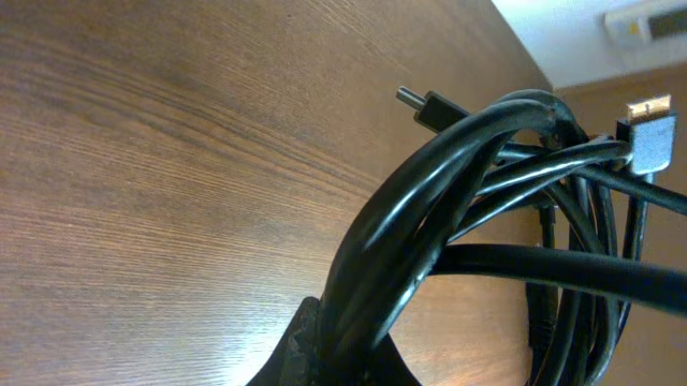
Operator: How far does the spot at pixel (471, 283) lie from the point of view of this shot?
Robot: about 56.2 centimetres
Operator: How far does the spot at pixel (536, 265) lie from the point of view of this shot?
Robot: about 6.7 centimetres
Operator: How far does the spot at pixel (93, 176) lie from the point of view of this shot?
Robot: about 21.9 centimetres
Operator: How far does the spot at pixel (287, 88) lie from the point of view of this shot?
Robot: about 32.1 centimetres
